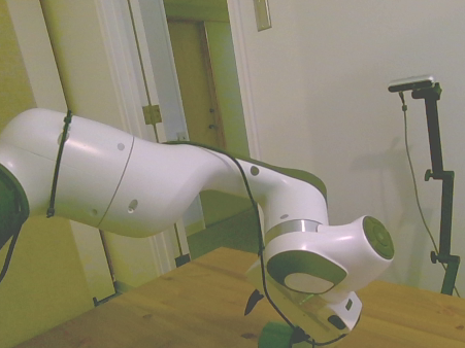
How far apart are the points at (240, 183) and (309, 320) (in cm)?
28.2
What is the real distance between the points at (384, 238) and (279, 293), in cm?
22.2
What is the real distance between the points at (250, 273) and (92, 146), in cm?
38.1
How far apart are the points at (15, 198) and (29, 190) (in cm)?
2.4
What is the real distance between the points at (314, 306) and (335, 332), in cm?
7.6
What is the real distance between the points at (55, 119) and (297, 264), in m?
0.313
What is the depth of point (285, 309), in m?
0.707
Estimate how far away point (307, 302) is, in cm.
63.2
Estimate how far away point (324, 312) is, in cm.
63.5
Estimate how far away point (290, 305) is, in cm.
69.6
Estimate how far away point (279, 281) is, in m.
0.545
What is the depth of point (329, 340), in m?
0.694
